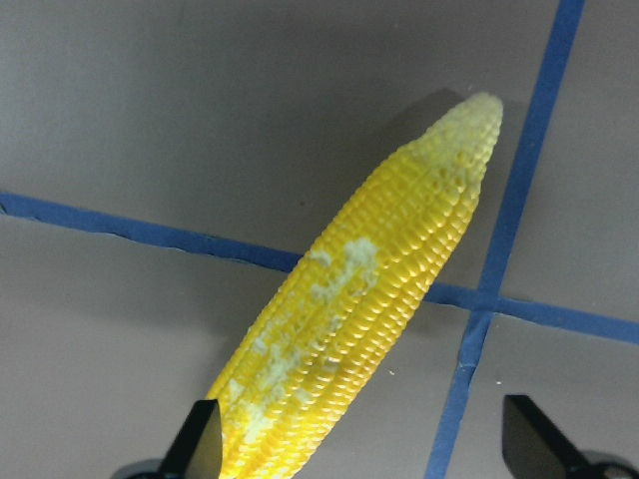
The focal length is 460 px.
I want to know the distance between the gripper fingertips and the corn located at x=312, y=349.
26 mm
